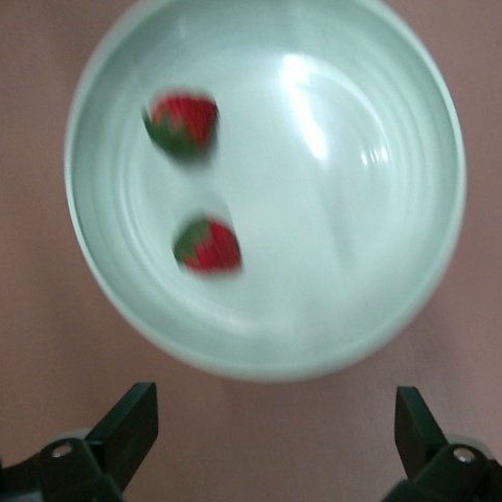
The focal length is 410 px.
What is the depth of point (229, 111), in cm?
21.2
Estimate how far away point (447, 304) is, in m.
0.228
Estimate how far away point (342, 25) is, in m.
0.194
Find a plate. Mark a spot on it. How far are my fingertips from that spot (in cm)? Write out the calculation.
Where the fingertips would meet: pixel (276, 408), depth ≈ 16.4 cm
Plate: pixel (383, 209), depth ≈ 21.5 cm
Ahead = object depth − fingertip depth = 21.5 − 16.4 = 5.1 cm
Right of the fingertips ≈ 5.3 cm
Down from the fingertips ≈ -8.7 cm
Total distance = √(ahead² + right² + down²) = √(5.1² + 5.3² + (-8.7)²) = 11.4 cm
